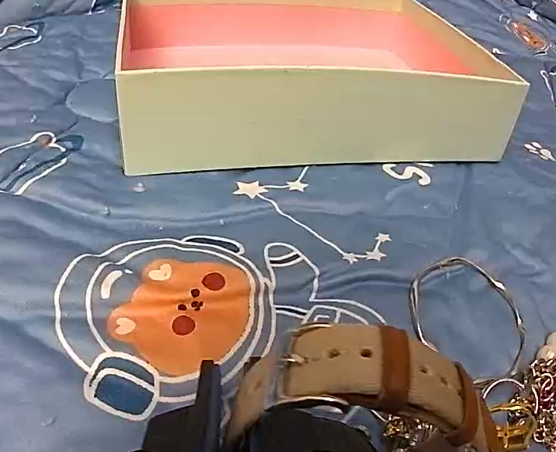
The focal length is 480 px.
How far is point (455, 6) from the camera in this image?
44.7 cm

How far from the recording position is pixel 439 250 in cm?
18.5

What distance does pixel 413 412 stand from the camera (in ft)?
0.27

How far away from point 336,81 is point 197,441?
0.497ft

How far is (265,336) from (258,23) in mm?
241

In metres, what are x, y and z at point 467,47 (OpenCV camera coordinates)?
(0.115, -0.107, 0.258)

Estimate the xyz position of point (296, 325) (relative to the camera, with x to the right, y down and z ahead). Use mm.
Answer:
(6, 31, 148)

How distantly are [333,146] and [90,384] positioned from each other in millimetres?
145

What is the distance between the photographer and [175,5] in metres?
0.29

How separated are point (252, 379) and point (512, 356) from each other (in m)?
0.11

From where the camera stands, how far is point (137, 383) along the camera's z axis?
4.86 inches

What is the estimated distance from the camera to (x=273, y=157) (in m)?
0.21

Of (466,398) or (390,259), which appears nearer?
(466,398)

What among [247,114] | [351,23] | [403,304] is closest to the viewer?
[403,304]

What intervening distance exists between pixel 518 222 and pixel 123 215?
0.581 feet

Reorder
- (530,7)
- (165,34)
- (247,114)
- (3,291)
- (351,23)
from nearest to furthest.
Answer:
1. (3,291)
2. (247,114)
3. (165,34)
4. (351,23)
5. (530,7)

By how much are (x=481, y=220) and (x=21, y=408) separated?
0.642ft

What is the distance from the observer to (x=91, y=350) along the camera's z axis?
12.8 cm

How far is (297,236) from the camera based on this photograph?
0.18 m

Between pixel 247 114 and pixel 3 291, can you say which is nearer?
pixel 3 291

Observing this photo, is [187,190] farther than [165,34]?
No

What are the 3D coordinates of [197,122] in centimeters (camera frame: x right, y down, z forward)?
(-3.2, -4.2, 18.9)

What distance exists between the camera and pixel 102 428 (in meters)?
0.11
